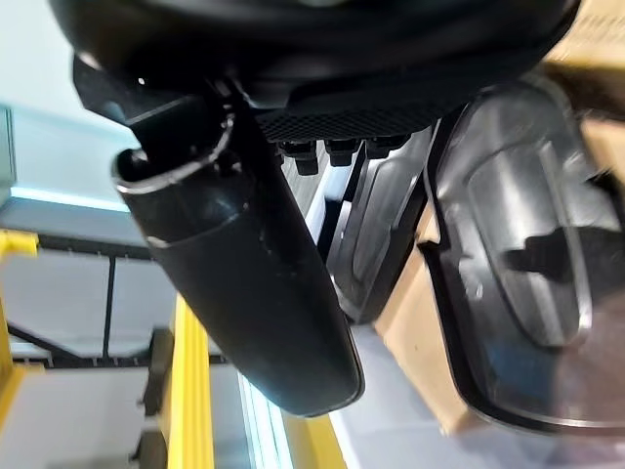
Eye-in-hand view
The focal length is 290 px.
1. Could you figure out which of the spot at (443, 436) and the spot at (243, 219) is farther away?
The spot at (443, 436)
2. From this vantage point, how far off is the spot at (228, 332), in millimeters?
Around 70 millimeters
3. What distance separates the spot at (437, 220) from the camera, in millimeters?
Around 326 millimeters
